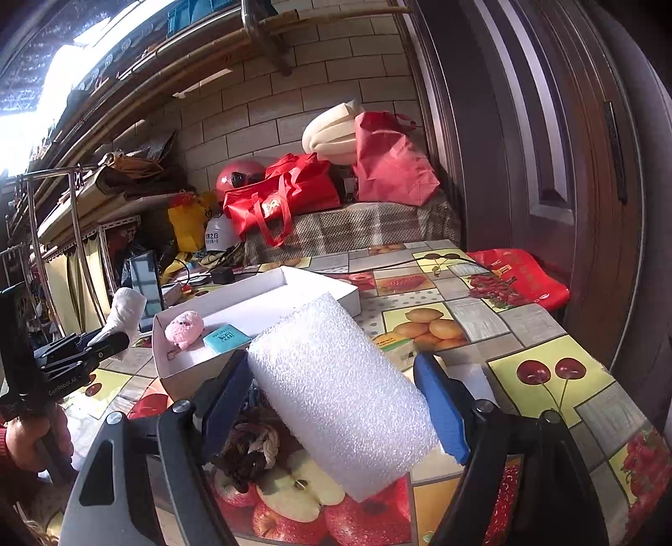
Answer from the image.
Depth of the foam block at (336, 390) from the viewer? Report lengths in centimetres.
The z-distance from the camera to the foam block at (336, 390) is 9.4 cm.

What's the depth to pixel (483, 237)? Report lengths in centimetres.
Measured from the camera, pixel (483, 237) is 73.0 cm away.

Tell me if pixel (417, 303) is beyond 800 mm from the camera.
no

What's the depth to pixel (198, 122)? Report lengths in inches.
In camera coordinates, pixel (198, 122) has a depth of 40.3 in.

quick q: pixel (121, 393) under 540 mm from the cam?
yes

